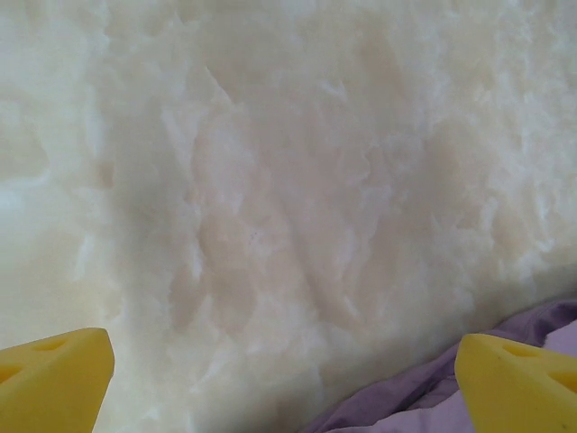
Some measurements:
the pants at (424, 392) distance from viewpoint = 7.7 inches
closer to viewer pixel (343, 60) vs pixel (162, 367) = pixel (162, 367)
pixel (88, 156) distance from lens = 5.8 inches
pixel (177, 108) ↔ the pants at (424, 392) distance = 7.8 inches
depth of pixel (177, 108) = 6.3 inches
